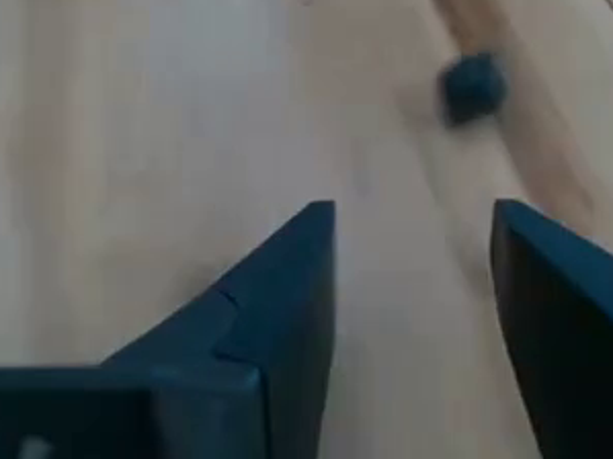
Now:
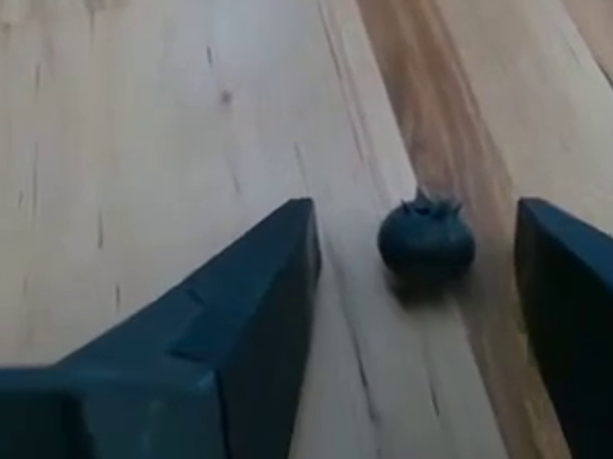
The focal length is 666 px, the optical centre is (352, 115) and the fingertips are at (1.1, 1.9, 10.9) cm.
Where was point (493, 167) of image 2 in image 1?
[517, 56]
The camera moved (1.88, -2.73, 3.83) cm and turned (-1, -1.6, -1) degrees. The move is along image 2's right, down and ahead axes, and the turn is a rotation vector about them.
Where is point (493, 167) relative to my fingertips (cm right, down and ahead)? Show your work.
Same point in image 1: (517, 56)
Lens distortion: small
Corrected for the turn = (517, 56) rotated by (1, 1.6, 1) degrees = (538, 47)
Shift in y = 47 - 167 = -120 px
Pixels from centre = 47 - 115 = -68 px
Depth = (focal length · move down - pixels from centre · move ahead) / shift = (666 · (-2.73) - (-68) · 3.83) / (-120) = (-1818.18 - (-260.44)) / (-120) = -1557.74 / (-120) = 13.0 cm
Right of the camera = (x - centre x) · depth / focal length = (493 - 352) · 13.0 / 666 = 2.8 cm
Down from the camera = (y - centre y) · depth / focal length = (167 - 115) · 13.0 / 666 = 1.0 cm
Offset = (right, down, depth) - fingertips = (2.8, 1.0, 13.0) - (1.1, 1.9, 10.9) = (1.7, -0.9, 2.1) cm
Is that point where the fingertips would close? no
